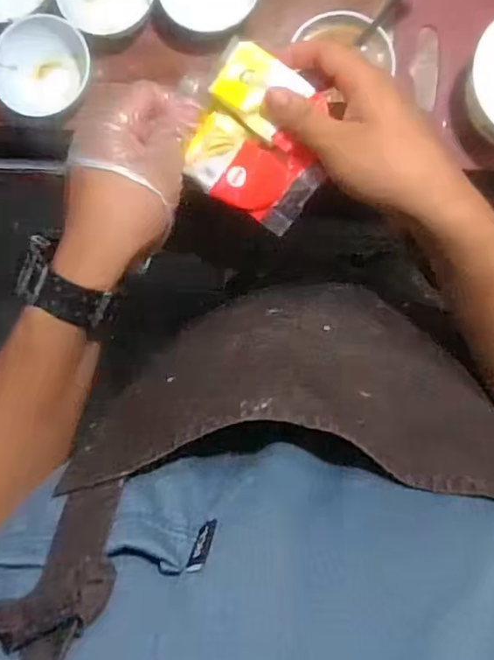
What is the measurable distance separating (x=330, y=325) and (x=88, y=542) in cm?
19.2

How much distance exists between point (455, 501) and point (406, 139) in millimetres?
205

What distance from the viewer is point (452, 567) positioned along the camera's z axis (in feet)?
0.722

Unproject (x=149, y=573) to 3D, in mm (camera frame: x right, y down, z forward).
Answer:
(-33, 79, 220)

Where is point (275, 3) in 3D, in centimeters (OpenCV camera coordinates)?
(2.8, -31.8, 54.1)

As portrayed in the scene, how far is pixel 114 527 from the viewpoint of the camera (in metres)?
0.237

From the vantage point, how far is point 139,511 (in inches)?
9.56

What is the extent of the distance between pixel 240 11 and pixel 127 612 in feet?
1.574

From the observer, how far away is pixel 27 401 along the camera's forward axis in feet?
1.254

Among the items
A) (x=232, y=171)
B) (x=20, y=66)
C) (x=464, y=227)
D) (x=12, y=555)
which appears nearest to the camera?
(x=12, y=555)

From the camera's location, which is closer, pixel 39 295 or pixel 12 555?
pixel 12 555

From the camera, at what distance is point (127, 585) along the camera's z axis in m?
0.216

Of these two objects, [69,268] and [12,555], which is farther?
[69,268]

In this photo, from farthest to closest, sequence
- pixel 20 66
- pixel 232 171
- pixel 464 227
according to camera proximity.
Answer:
pixel 20 66 > pixel 232 171 > pixel 464 227

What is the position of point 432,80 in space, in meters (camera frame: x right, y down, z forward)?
(0.176, -0.237, 0.541)

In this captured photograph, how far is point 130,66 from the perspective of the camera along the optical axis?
1.829ft

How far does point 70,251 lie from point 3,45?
0.290 meters

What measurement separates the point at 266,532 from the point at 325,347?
0.124 meters

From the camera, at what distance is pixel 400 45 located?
53.8 cm

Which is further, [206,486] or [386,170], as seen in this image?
[386,170]

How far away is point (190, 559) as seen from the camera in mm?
225

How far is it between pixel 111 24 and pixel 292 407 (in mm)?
436

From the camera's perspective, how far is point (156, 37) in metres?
0.558
